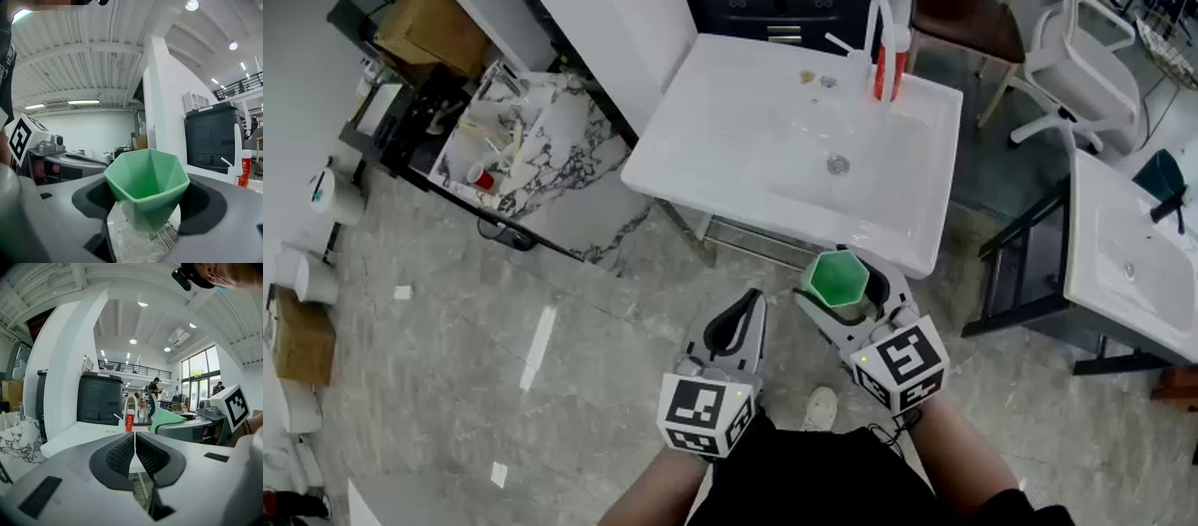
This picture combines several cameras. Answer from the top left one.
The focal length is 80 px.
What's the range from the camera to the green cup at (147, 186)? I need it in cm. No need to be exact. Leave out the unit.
10

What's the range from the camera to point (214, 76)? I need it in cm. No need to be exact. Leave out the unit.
320

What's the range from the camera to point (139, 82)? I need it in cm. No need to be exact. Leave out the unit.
225

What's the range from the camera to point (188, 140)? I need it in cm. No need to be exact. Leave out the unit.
76

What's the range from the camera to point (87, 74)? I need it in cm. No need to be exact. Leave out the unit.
204

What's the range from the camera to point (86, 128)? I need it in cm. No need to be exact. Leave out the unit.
397

